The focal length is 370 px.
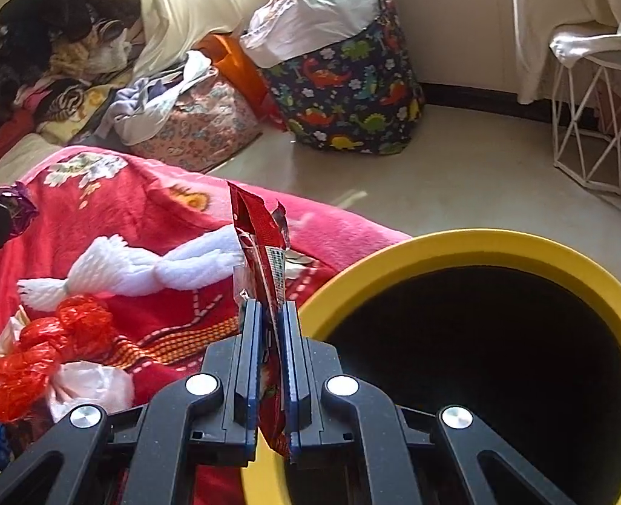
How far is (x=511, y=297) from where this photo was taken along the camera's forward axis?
25.6cm

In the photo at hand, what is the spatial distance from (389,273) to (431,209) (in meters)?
0.824

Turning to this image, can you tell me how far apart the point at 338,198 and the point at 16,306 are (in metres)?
0.946

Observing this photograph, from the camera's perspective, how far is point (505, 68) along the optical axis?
1.074 metres

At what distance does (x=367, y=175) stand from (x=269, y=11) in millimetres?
622

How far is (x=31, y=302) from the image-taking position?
290mm

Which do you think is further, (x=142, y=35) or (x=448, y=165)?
(x=142, y=35)

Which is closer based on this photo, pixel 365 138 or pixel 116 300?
pixel 116 300

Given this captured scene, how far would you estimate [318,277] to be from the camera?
0.302 m

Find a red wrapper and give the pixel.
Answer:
(261,241)

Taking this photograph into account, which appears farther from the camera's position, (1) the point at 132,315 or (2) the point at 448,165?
(2) the point at 448,165

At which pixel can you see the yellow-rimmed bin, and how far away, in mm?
[473, 247], 255 mm

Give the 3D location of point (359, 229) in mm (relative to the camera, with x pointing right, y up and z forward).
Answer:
(48, 22, 359)

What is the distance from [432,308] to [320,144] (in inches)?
43.22

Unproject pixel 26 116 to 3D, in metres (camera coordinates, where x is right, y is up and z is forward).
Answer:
(-1.296, 0.607, 1.254)

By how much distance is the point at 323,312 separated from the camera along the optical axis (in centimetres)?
24.8

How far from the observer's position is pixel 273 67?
1.078 m

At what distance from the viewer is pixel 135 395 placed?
0.782 ft

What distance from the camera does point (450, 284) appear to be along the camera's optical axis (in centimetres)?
26.8
